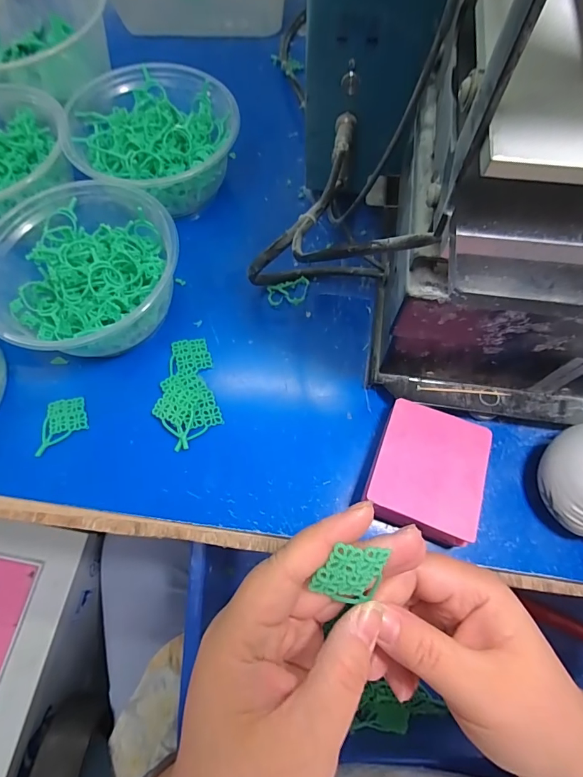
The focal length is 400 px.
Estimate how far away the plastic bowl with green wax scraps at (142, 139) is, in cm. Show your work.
Opposite edges: (65, 139), (235, 139)
Physical size ~ 14.5 cm
Size in pixels = 235 - 65 = 170 px
Depth = focal length * physical size / size in pixels = 400 * 14.5 / 170 = 34.1 cm
